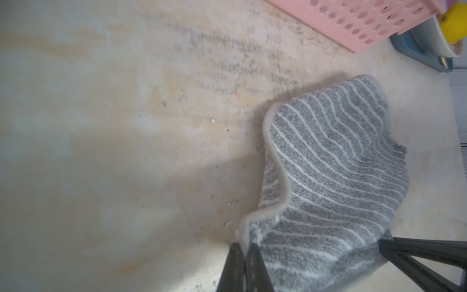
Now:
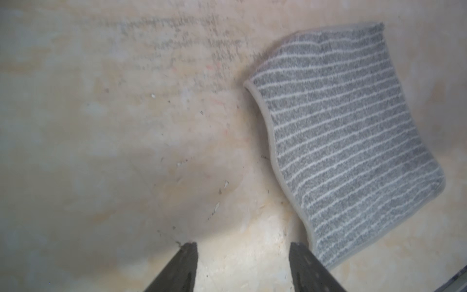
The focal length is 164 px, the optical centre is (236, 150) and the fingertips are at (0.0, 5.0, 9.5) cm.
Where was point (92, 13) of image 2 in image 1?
[161, 10]
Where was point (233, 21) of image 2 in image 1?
[294, 61]
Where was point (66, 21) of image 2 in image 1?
[131, 10]
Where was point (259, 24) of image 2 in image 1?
[314, 70]
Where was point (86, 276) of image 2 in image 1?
out of view
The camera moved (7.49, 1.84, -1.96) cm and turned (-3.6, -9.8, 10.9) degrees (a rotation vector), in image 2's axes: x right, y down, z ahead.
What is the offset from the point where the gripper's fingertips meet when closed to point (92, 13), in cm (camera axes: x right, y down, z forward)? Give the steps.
Same point in image 1: (161, 10)
Lens distortion: small
Without the rotation = (161, 10) rotated by (3.6, 9.8, -10.9) degrees = (165, 17)
Disparity in x = 165 - 92 = 73 px
Pixels from centre = 165 - 236 = -71 px
Depth = (focal length * move right - pixels from centre * move ahead) / disparity = (164 * 7.49 - (-71) * (-1.96)) / 73 = (1228.36 - 139.16) / 73 = 1089.2 / 73 = 14.9 cm
Right of the camera ~ -13.2 cm
Down from the camera ~ -11.7 cm
From the fingertips = (right, down, depth) - fingertips = (-13.2, -11.7, 14.9) - (0.0, 5.0, 9.5) = (-13.2, -16.7, 5.4) cm
Would the fingertips close on that exact spot? no
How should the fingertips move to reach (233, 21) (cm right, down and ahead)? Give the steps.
Same point in image 1: (294, 61)
Lens distortion: small
Without the rotation = (294, 61) rotated by (3.6, 9.8, -10.9) degrees = (309, 27)
Disparity in x = 309 - 233 = 76 px
Pixels from centre = 309 - 236 = 73 px
Depth = (focal length * move right - pixels from centre * move ahead) / disparity = (164 * 7.49 - 73 * (-1.96)) / 76 = (1228.36 - (-143.08)) / 76 = 1371.44 / 76 = 18.0 cm
Right of the camera ~ -0.4 cm
Down from the camera ~ -13.4 cm
From the fingertips = (right, down, depth) - fingertips = (-0.4, -13.4, 18.0) - (0.0, 5.0, 9.5) = (-0.4, -18.4, 8.5) cm
Would the fingertips close on that exact spot? no
